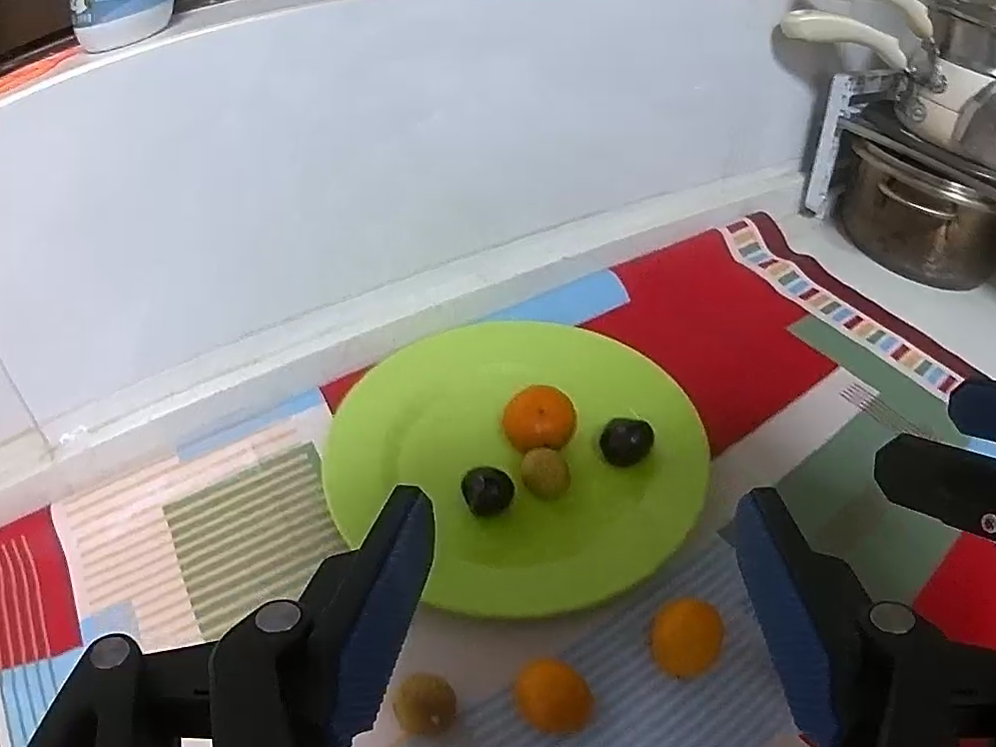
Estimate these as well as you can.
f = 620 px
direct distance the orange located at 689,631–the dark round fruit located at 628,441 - 11.7 centimetres.
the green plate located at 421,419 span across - 21.5 centimetres.
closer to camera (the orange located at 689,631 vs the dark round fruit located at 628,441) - The orange.
